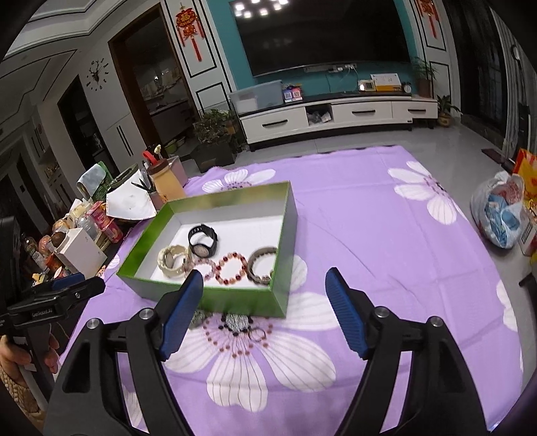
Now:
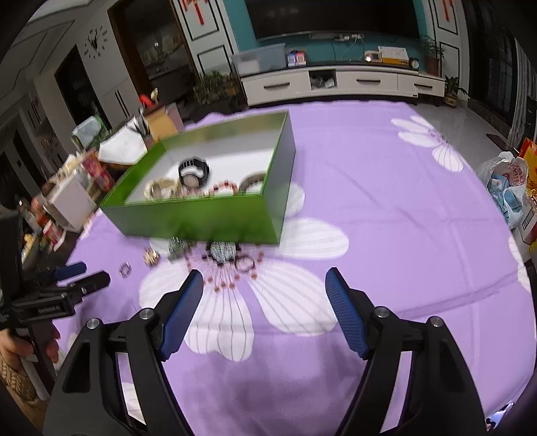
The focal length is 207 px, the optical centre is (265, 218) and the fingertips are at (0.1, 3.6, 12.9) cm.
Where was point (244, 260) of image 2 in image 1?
[256, 331]
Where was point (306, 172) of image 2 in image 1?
[308, 241]
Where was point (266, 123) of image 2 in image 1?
[270, 193]
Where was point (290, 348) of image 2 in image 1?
[298, 402]
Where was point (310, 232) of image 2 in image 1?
[312, 306]
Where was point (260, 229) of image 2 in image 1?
[268, 304]
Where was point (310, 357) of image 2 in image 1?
[314, 408]
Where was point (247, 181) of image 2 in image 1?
[254, 255]
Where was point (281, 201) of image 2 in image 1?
[286, 275]
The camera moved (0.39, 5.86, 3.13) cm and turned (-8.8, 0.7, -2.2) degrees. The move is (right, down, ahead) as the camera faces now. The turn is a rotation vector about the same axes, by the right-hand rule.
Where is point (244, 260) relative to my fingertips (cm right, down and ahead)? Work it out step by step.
Same point in image 1: (256, 331)
Lens distortion: too large to triangulate
Depth by eye ≈ 21.7 cm
Right of the camera = (x - centre x) * depth / focal length = (244 - 265) * 21.7 / 207 = -2.2 cm
Down from the camera = (y - centre y) * depth / focal length = (260 - 218) * 21.7 / 207 = 4.4 cm
Offset = (right, down, depth) - fingertips = (-2.2, 4.4, 21.7) - (0.1, 3.6, 12.9) = (-2.3, 0.8, 8.8) cm
Would closing now pinch that exact spot? no
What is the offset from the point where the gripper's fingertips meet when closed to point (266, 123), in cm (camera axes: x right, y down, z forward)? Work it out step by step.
Same point in image 1: (270, 193)
Lens distortion: too large to triangulate
Depth by eye ≈ 31.7 cm
Right of the camera ≈ 0.2 cm
Down from the camera ≈ -15.6 cm
Offset = (right, down, depth) - fingertips = (0.2, -15.6, 31.7) - (0.1, 3.6, 12.9) = (0.1, -19.2, 18.8) cm
Would closing now pinch that exact spot? no
